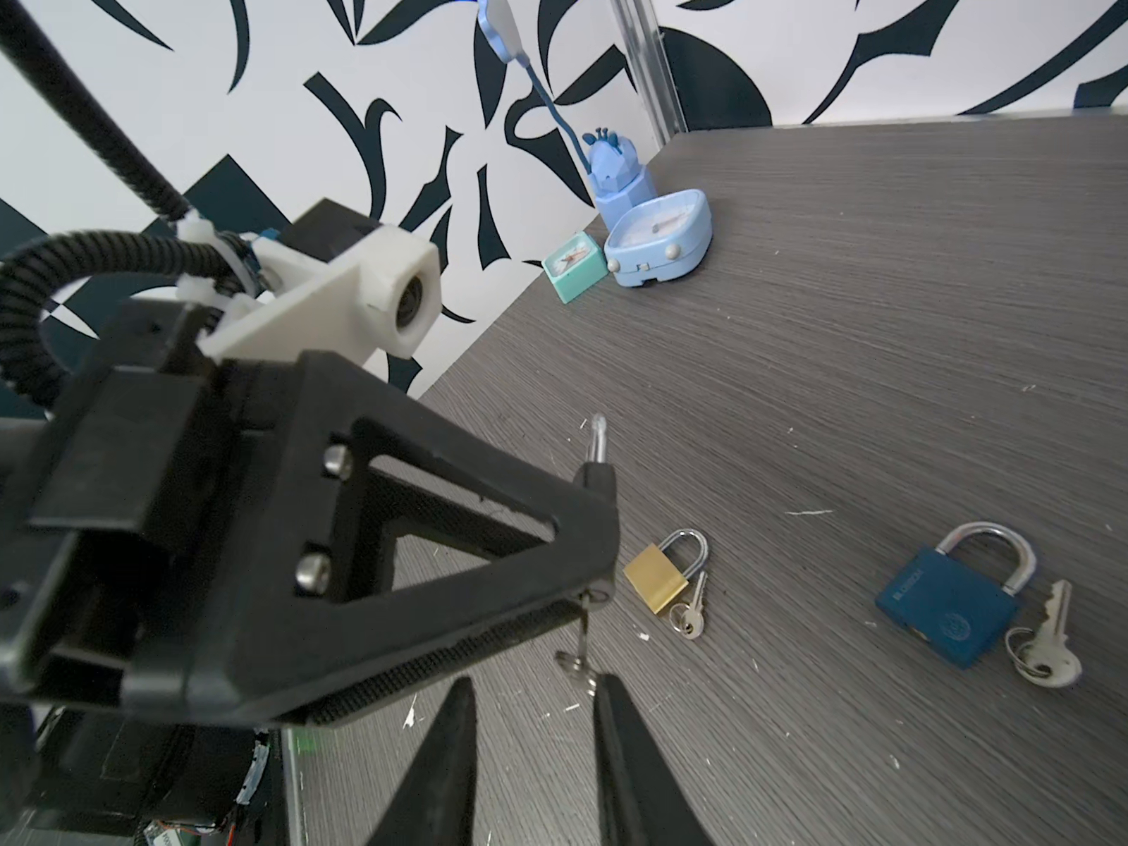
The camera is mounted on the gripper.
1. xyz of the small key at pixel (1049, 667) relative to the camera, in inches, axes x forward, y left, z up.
7.4, -8.0, -3.5
